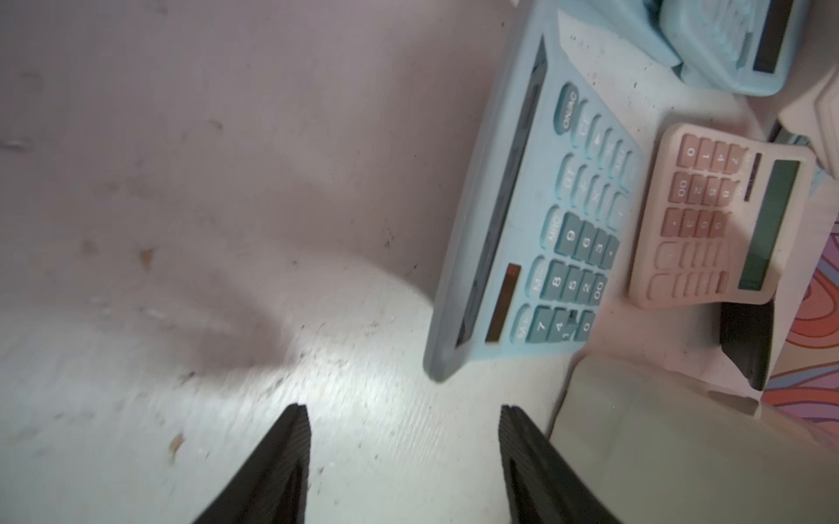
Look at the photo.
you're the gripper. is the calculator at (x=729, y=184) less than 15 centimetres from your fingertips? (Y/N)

N

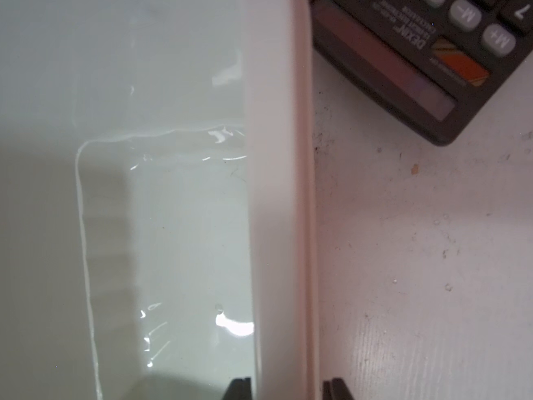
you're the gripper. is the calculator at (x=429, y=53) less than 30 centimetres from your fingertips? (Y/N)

Y

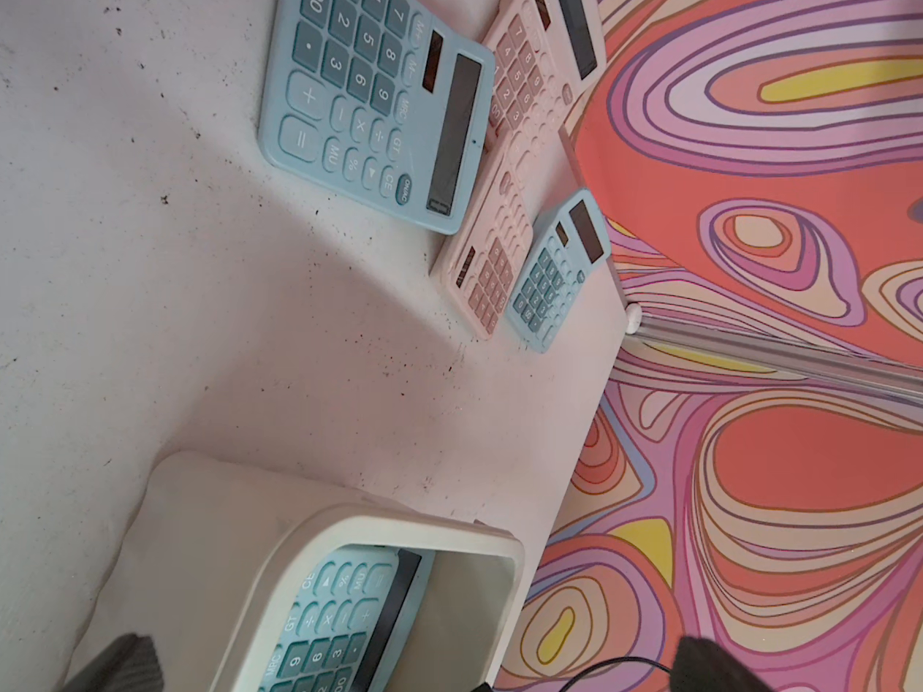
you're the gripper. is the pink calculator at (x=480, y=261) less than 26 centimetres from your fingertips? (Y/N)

N

